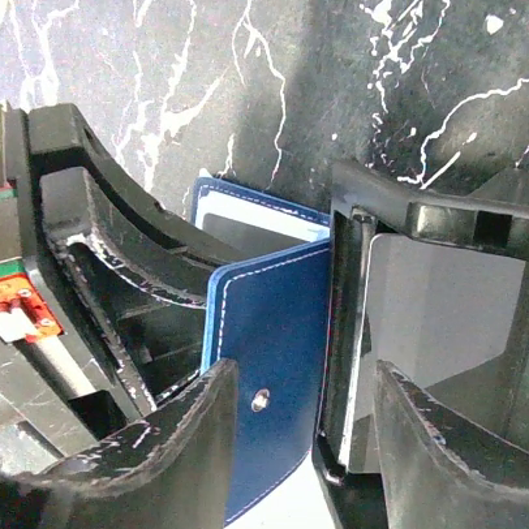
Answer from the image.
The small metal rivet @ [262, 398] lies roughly 1.1 inches from the fingertips.
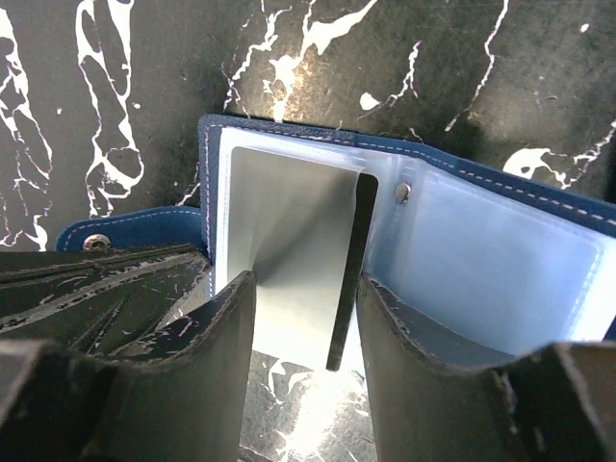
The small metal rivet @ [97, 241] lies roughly 3.2 inches from the fingertips.
